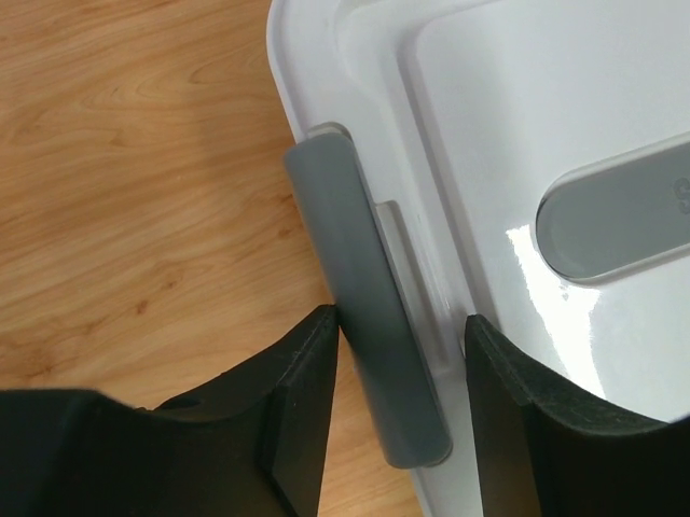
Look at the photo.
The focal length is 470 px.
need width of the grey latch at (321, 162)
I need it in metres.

0.019 m

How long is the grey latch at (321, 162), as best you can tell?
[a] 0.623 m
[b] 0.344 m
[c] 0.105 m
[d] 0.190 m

c

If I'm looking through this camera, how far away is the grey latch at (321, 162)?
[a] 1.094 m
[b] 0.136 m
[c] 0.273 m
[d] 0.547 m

b

